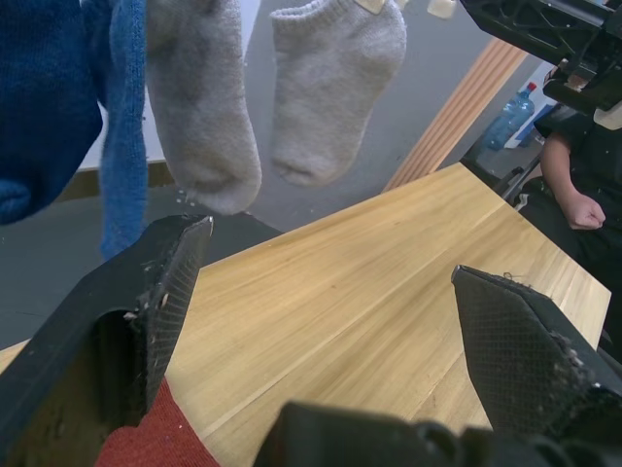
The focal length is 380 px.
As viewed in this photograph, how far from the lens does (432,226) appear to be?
48.4 cm

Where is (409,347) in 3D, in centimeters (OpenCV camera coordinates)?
(8.4, 9.6, 32.5)

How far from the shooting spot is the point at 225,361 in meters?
0.272

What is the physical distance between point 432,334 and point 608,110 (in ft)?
0.750

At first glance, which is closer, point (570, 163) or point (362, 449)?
point (362, 449)

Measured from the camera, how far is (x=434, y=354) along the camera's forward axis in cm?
32.5

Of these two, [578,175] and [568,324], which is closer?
[568,324]

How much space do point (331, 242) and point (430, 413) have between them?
0.188 metres

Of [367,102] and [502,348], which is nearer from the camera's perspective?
[502,348]

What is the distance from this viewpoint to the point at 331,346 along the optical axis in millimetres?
306

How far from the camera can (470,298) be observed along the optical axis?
0.098 m

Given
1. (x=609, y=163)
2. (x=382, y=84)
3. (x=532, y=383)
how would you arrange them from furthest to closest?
(x=609, y=163)
(x=382, y=84)
(x=532, y=383)

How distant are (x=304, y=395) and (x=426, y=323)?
0.141 m

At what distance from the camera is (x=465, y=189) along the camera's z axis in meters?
0.582

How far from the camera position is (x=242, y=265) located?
345 millimetres

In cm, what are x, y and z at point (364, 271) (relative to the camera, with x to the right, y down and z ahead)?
(5.4, 3.8, 38.4)

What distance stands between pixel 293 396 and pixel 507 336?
0.215 meters

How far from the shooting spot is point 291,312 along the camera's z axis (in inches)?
12.61

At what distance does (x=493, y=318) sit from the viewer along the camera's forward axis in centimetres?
8.5

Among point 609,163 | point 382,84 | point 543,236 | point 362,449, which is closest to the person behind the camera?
point 362,449

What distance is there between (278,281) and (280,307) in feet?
0.098

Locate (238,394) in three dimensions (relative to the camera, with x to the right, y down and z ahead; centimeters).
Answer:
(-4.8, 10.7, 25.5)

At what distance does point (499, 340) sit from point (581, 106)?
15.0cm
